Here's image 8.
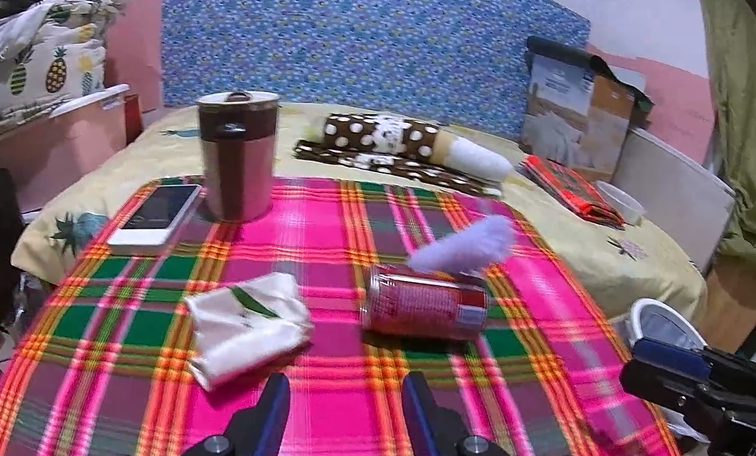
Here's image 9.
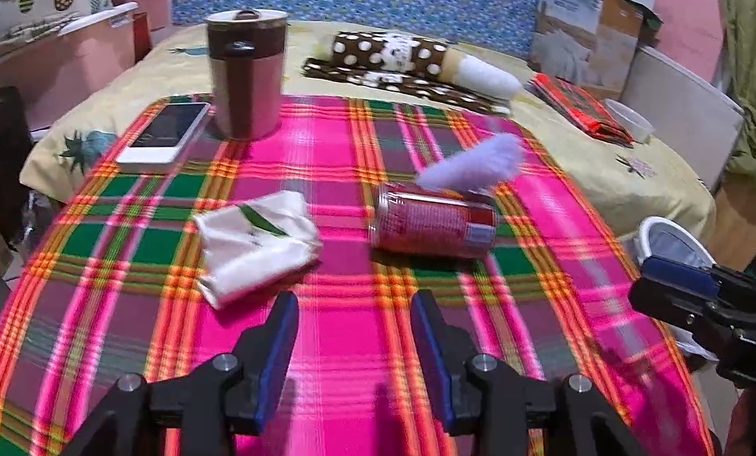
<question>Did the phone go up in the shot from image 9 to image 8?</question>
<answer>no</answer>
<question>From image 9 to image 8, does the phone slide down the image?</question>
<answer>yes</answer>
